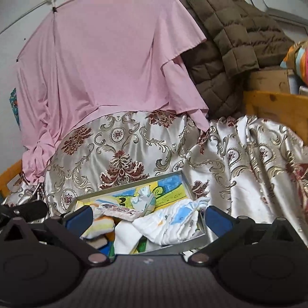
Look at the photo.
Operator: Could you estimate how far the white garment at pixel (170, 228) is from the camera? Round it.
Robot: Roughly 11 inches.
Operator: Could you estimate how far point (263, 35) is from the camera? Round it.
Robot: Roughly 19 inches.
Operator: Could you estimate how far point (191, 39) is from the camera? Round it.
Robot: Roughly 23 inches.
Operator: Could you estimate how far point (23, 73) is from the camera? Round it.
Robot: Roughly 33 inches.
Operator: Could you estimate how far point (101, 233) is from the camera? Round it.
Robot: Roughly 13 inches.
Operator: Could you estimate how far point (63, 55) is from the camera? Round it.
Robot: Roughly 33 inches.
